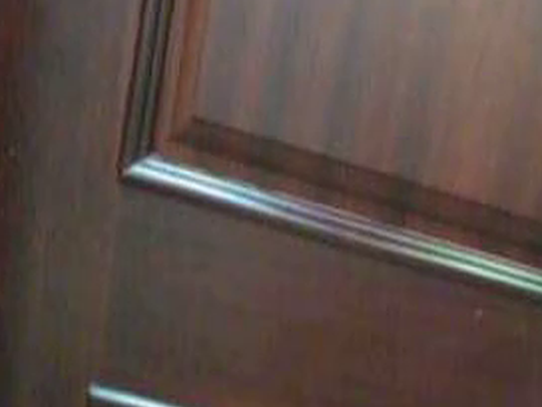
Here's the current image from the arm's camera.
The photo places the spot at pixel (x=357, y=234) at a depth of 49.5 cm.
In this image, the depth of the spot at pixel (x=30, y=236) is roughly 52.7 cm.
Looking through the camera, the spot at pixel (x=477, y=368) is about 47.9 cm away.
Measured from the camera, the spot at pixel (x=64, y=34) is 52.6 cm away.
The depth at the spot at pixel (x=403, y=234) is 49.0 cm.
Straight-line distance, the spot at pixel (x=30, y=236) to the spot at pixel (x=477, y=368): 34.6 cm.
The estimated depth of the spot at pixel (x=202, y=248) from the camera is 51.1 cm.
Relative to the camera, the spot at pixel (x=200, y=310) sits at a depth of 51.0 cm.
